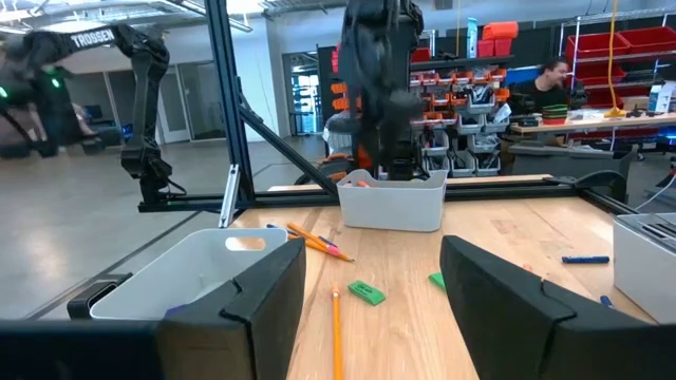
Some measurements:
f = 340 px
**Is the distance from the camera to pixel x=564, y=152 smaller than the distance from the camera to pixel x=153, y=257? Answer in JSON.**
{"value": true}

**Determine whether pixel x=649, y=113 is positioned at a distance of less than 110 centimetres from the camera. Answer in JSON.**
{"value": false}

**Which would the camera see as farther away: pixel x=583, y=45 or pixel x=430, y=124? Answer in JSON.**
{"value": "pixel x=583, y=45"}

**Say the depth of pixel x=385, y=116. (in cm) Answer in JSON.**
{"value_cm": 55}

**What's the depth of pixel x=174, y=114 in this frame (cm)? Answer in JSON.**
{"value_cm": 486}

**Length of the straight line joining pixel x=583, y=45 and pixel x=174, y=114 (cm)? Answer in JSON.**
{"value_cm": 511}

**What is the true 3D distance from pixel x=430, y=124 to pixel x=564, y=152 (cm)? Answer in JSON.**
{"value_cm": 76}

